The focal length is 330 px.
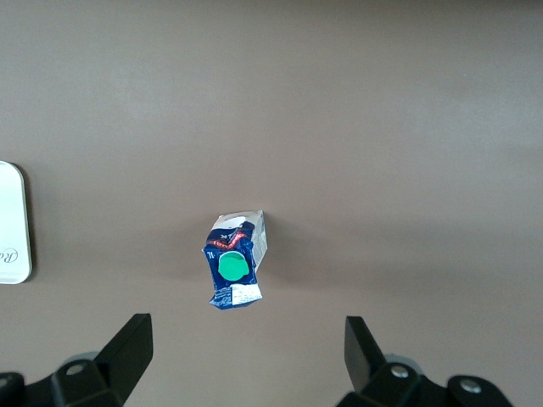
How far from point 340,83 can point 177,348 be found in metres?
0.55

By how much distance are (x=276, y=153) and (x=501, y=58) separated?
0.38 m

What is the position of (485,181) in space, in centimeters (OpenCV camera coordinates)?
(35.3, -3.8, 54.1)

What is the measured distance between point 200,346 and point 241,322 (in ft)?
0.30

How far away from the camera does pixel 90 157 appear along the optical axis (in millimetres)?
555

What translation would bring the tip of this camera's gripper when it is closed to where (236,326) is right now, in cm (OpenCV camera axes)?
(-5.7, 16.3, 43.7)

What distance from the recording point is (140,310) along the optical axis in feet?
1.97

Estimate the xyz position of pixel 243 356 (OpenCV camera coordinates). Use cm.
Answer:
(-5.5, 28.4, 61.1)

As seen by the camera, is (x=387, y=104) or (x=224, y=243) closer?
(x=224, y=243)

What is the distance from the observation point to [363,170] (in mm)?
544

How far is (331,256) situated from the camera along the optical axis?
57.1 cm

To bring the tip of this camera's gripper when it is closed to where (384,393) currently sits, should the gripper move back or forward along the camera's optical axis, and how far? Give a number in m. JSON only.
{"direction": "back", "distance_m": 0.069}

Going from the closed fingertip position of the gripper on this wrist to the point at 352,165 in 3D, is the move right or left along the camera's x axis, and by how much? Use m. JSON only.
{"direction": "right", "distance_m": 0.141}

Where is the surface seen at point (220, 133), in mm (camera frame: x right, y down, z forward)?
(-88, -118, 541)

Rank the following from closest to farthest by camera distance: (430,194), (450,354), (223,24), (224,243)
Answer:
1. (224,243)
2. (223,24)
3. (430,194)
4. (450,354)

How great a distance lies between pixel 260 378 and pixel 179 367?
0.512 feet

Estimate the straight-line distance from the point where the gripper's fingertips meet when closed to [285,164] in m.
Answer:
0.40

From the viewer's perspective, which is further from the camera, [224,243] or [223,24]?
[223,24]

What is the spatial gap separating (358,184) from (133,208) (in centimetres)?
38.7

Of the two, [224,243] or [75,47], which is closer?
[224,243]

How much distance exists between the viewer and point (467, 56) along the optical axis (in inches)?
20.03

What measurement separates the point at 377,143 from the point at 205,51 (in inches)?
12.37

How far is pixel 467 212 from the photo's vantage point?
1.807 ft

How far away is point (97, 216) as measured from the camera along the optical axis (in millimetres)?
573

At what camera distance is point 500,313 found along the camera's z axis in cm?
58.0

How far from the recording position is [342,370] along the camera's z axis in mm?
609

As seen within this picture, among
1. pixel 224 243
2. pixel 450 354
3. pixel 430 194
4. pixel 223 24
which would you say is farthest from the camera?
pixel 450 354
